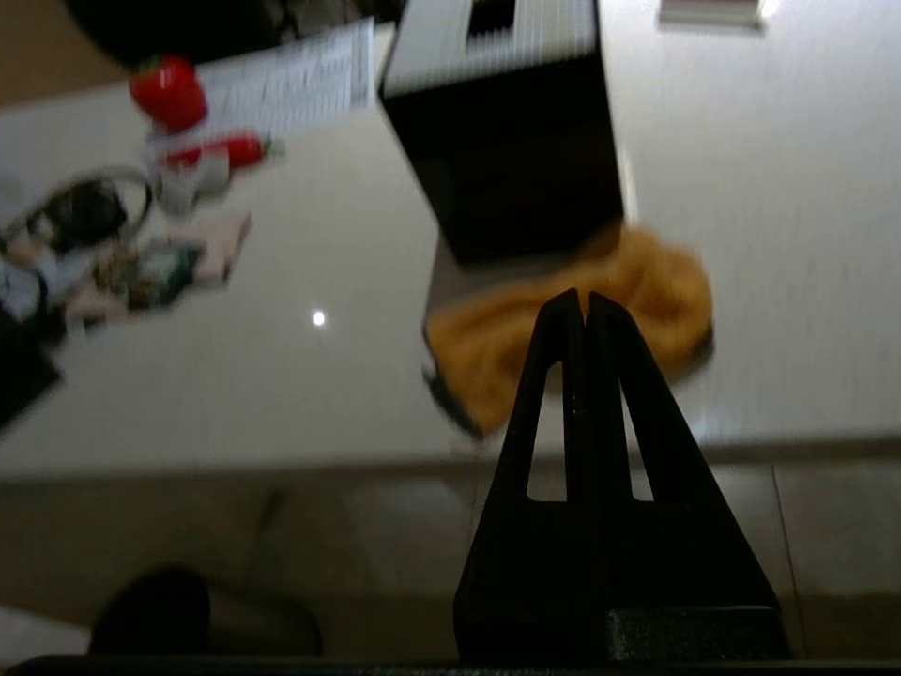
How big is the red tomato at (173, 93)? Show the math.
Real size ≈ 7.1 cm
Edges: (143, 110), (198, 80)
Size in pixels = √((198 - 143)² + (110 - 80)²) = 63 px
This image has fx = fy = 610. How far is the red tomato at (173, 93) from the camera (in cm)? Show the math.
Distance = focal length × real size / size in pixels = 610 × 7.1 / 63 = 68.7 cm
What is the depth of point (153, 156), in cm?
72.2
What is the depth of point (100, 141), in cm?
77.1
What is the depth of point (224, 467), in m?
0.412
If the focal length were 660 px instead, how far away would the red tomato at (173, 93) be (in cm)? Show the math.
Distance = focal length × real size / size in pixels = 660 × 7.1 / 63 = 74.4 cm
